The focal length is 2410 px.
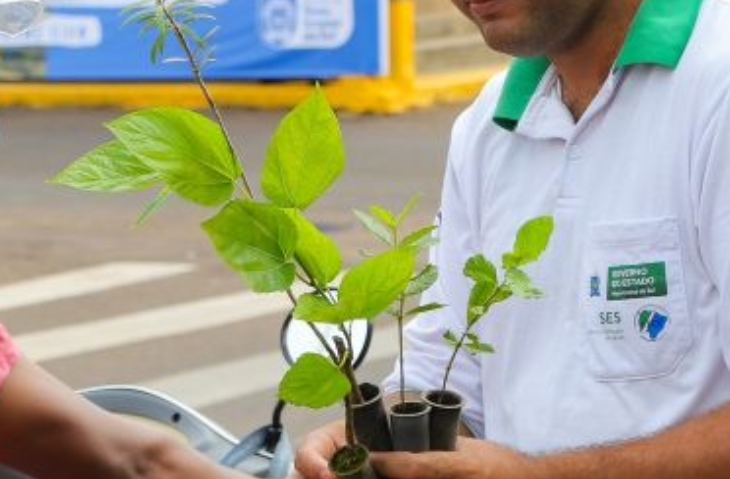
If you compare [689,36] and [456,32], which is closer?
[689,36]

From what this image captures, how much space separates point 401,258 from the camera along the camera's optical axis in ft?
7.72

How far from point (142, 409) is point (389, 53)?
1308 centimetres

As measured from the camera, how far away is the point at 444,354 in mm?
2950

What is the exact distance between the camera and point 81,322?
10411 mm

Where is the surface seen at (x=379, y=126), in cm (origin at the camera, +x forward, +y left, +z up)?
(1597, -10, 75)

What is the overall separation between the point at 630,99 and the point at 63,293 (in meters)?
8.65

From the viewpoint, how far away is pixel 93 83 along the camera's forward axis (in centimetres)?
1726

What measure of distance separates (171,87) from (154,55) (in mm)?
14463

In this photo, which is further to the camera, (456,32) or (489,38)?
(456,32)

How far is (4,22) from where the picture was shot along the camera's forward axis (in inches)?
129

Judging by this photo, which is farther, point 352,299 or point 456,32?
point 456,32

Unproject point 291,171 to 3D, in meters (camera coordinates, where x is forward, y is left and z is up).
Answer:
(2.42, 0.07, 0.07)

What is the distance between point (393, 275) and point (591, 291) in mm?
359

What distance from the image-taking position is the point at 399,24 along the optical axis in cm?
1670

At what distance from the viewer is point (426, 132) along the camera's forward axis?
15670 mm

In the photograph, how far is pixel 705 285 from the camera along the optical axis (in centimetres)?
260

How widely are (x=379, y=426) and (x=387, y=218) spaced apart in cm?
21

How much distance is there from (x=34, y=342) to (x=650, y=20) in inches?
294

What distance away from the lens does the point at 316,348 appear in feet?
10.6

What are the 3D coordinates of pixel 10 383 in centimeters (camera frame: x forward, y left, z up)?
(299, 44, -18)
